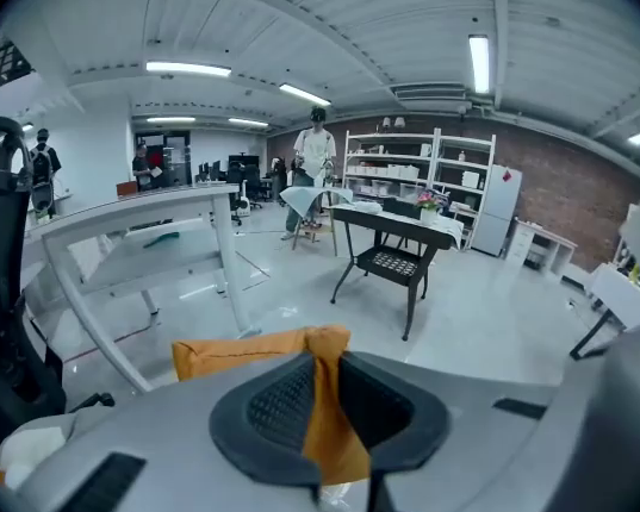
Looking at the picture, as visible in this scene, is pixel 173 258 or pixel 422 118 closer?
pixel 173 258

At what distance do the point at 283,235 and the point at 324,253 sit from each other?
0.827 meters

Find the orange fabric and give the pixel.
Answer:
(327, 418)

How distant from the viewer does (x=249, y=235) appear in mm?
2579

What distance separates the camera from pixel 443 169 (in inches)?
115.84

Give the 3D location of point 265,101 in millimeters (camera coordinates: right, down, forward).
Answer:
(-1461, -4096, 3865)

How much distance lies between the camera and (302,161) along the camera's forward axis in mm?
1938

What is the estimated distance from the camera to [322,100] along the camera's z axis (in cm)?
317.5

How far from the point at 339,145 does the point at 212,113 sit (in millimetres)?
3718

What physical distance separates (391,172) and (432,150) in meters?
0.916

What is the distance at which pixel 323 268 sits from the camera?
5.672 feet

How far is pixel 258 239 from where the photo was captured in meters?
2.399

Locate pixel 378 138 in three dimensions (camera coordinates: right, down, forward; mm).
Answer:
(1257, -2581, 3459)

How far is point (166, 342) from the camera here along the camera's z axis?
0.799 m

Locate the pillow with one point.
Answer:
(243, 351)

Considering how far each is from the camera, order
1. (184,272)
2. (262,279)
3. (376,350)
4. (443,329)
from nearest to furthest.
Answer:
(184,272), (376,350), (443,329), (262,279)

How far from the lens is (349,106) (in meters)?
3.915

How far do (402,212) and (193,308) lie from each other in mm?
1485
